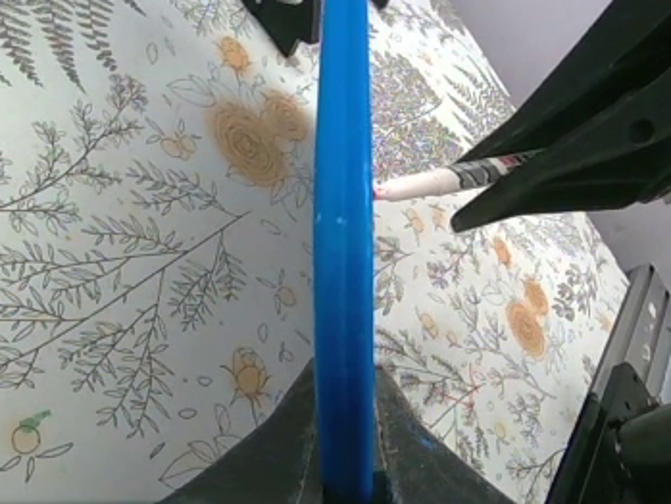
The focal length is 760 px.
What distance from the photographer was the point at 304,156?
0.379 m

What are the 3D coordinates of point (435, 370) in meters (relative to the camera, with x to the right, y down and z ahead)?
(0.050, 0.059, 0.374)

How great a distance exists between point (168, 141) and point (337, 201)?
24.4 centimetres

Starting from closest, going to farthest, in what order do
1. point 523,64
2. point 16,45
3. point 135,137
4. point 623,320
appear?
1. point 16,45
2. point 135,137
3. point 623,320
4. point 523,64

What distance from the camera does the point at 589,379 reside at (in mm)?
501

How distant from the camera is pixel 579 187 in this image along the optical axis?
11.56 inches

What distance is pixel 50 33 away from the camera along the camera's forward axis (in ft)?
0.963

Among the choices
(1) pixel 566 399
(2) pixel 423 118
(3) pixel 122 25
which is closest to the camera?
(3) pixel 122 25

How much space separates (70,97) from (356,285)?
234 mm

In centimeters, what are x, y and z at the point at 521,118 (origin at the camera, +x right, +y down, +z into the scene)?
(6.9, -4.9, 28.1)

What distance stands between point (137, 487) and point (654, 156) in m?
0.212

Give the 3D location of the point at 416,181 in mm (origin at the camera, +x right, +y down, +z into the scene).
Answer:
(28, -24, 259)

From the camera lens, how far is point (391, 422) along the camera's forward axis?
109 mm

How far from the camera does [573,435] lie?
1.467ft

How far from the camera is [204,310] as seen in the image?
0.924 ft

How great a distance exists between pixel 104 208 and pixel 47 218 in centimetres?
2.4

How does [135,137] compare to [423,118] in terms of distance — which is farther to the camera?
[423,118]

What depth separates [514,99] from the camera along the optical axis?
708 millimetres

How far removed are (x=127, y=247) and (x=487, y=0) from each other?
52.0 cm

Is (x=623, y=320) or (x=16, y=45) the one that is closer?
(x=16, y=45)

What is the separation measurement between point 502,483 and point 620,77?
20.6 centimetres

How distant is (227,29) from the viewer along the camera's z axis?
0.383 m

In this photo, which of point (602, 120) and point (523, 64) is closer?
point (602, 120)
